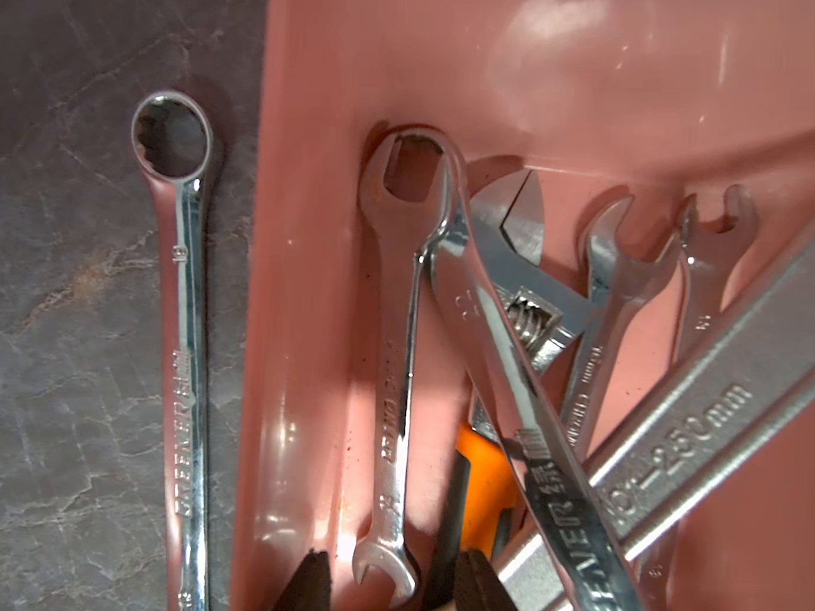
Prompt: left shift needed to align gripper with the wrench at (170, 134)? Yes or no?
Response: yes

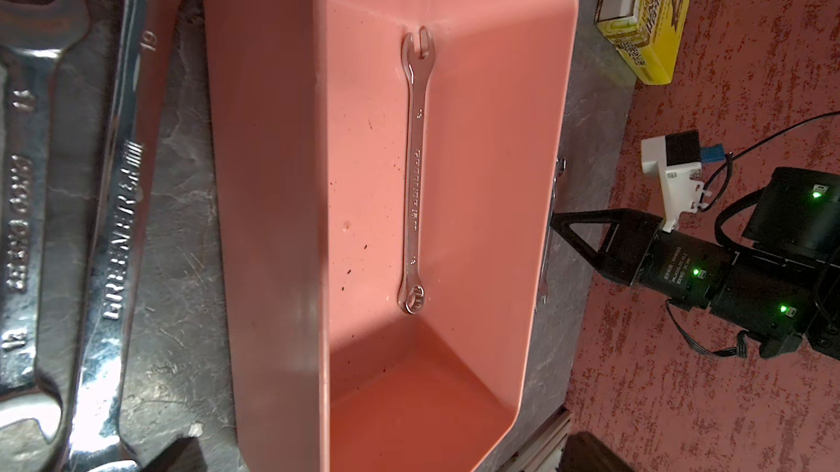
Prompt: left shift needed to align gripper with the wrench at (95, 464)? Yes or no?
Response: yes

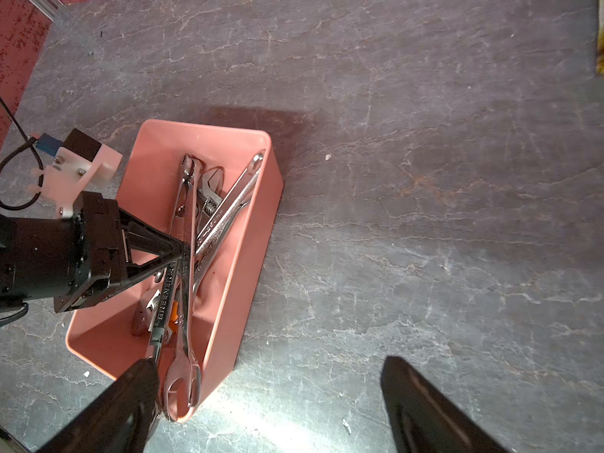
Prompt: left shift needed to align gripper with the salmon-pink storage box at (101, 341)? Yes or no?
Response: yes

